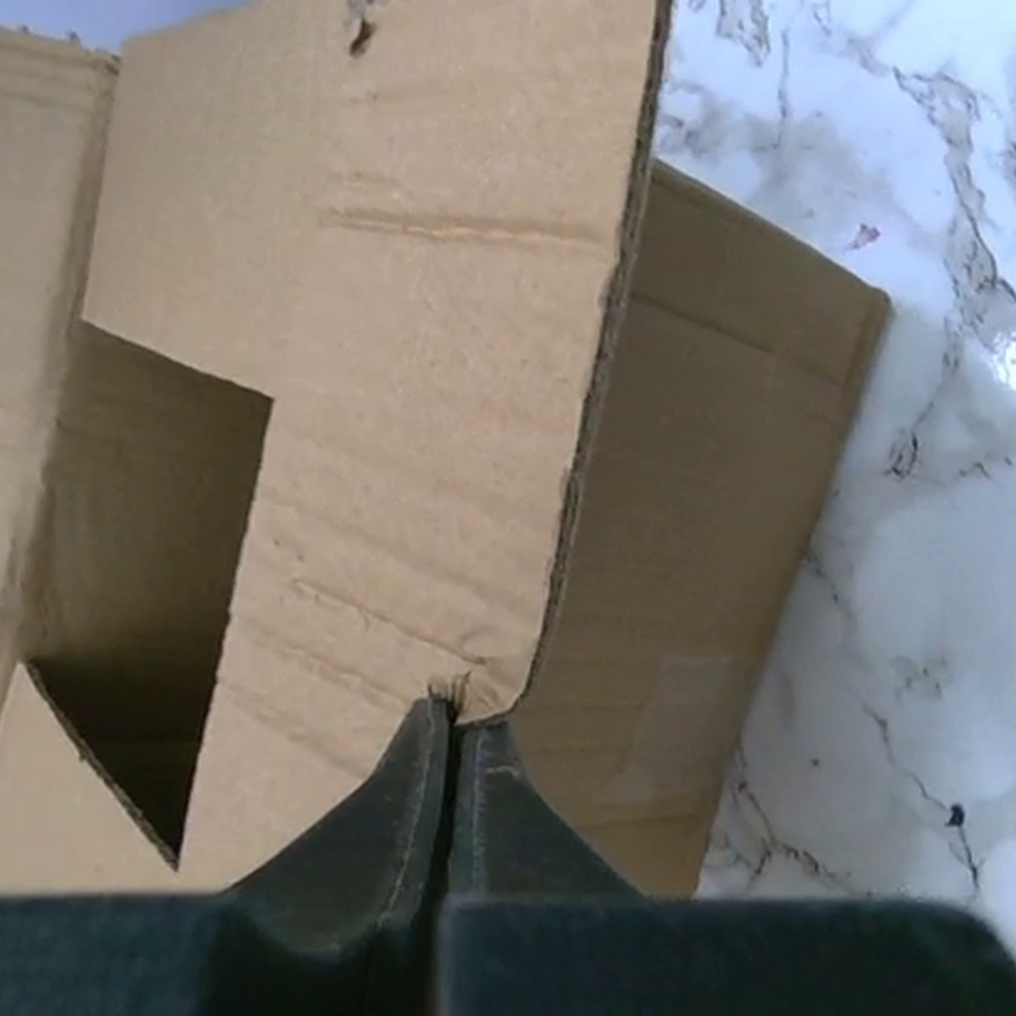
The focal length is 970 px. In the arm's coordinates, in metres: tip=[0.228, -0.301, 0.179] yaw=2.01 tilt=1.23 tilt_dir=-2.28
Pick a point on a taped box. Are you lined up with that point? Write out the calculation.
Taped box: pixel (328, 372)
Going straight down, the gripper lands at: (946, 744)
Gap right in the picture ≈ -0.021 m
Gap up in the picture ≈ 0.061 m
Picture right, in the arm's axes = (cos(yaw), sin(yaw)) = (cos(2.01), sin(2.01)) = (-0.425, 0.905)
Picture up, in the arm's axes = (-sin(yaw), cos(yaw)) = (-0.905, -0.425)
Move = gap right · picture right + gap up · picture up = -0.021 · (-0.425, 0.905) + 0.061 · (-0.905, -0.425) = (-0.046, -0.045) m
Target = tip + move = (0.228, -0.301) + (-0.046, -0.045) = (0.182, -0.346) m
Length of the move = √((-0.046)² + (-0.045)²) = 0.064 m
Lined up (within 0.02 m)? 0.064 ≥ 0.02, so no
